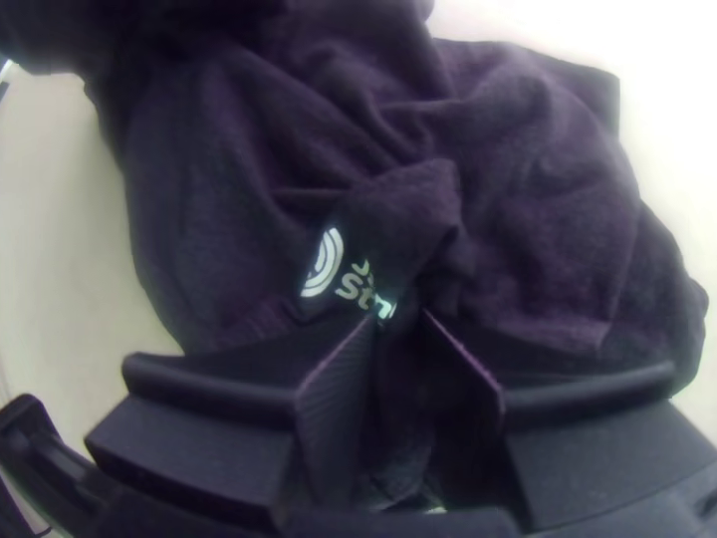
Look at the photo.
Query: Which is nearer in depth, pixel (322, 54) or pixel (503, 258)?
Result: pixel (503, 258)
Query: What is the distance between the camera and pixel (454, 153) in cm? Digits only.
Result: 10.2
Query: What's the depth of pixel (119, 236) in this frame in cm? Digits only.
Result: 16.5
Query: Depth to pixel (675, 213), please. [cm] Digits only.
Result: 10.7
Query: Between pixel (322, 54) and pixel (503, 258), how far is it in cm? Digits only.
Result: 10.4
